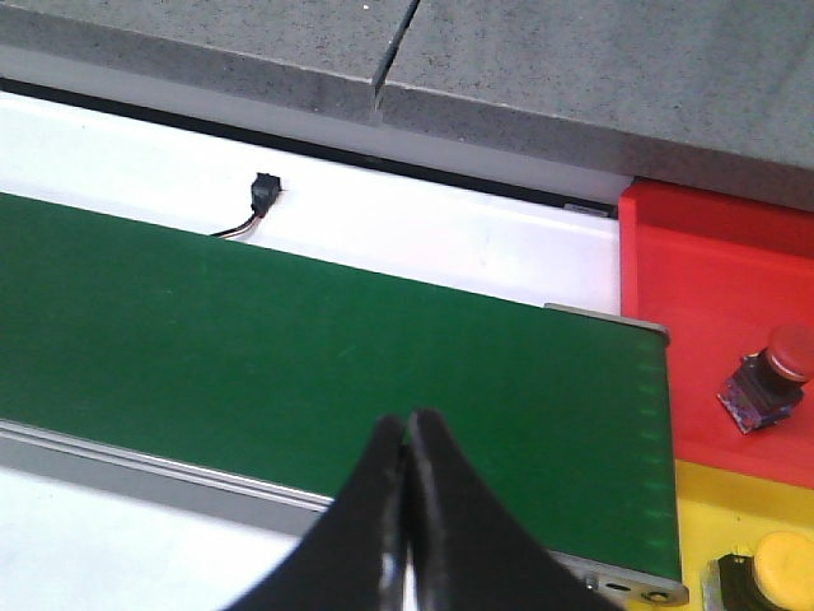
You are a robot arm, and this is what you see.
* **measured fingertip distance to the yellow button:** 0.277 m
